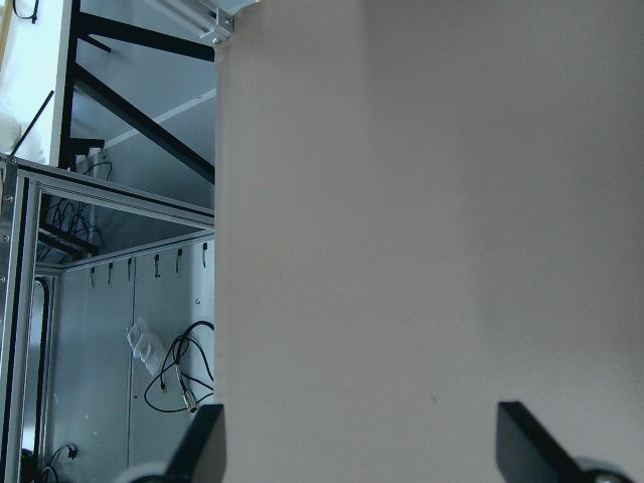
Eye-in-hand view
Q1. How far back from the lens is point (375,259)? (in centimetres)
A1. 40.5 cm.

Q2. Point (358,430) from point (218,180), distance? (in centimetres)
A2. 32.1 cm.

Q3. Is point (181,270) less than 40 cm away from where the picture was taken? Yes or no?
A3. No.

